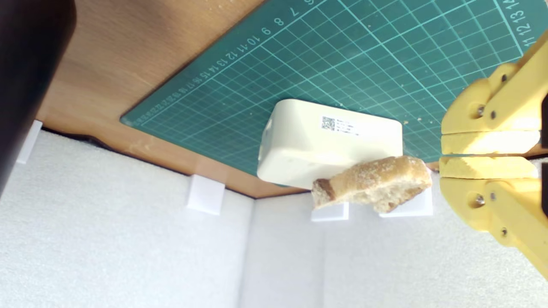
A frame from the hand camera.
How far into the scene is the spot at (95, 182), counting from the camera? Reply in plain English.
It's roughly 0.545 meters from the lens.
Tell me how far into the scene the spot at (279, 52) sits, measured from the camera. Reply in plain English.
Roughly 0.278 meters.
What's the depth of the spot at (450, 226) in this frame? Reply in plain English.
0.434 meters, roughly.
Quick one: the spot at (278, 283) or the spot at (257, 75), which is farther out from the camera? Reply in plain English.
That's the spot at (278, 283).
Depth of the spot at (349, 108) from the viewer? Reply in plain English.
Around 0.344 meters.
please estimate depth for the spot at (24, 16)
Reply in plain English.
Roughly 0.172 meters from the viewpoint.
